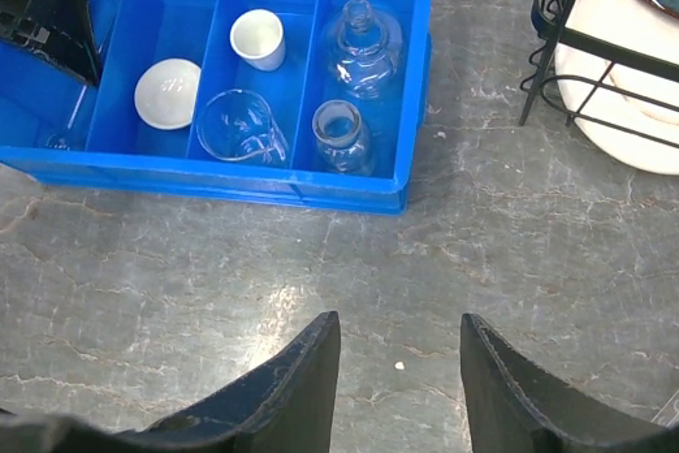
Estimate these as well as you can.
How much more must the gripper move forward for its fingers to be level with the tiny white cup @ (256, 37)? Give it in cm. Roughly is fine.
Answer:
35 cm
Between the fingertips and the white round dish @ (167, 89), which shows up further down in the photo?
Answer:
the fingertips
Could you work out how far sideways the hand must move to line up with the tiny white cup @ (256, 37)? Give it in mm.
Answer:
left by 124 mm
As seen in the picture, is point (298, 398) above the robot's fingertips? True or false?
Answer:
false
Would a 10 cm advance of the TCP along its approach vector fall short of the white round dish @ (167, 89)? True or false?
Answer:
true
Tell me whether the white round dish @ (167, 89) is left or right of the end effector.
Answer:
left
